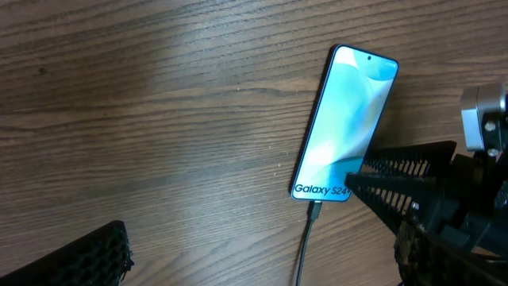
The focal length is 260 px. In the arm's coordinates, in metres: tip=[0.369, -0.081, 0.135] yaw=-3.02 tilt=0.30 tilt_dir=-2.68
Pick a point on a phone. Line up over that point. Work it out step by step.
Phone: at (360, 71)
Spot straight below the gripper: (206, 126)
Offset right in the picture ≈ 0.144 m
Offset up in the picture ≈ 0.045 m
Picture right, in the arm's axes = (cos(yaw), sin(yaw)) = (cos(-3.02), sin(-3.02)) = (-0.993, -0.121)
Picture up, in the arm's axes = (-sin(yaw), cos(yaw)) = (0.121, -0.993)
Move = offset right × picture right + offset up × picture up = 0.144 × (-0.993, -0.121) + 0.045 × (0.121, -0.993) = (-0.138, -0.062) m
New position = tip + move = (0.369, -0.081) + (-0.138, -0.062) = (0.231, -0.143) m
Length of the move = √((-0.138)² + (-0.062)²) = 0.151 m
Lined up to begin with (within 0.02 m)? 0.151 ≥ 0.02, so no
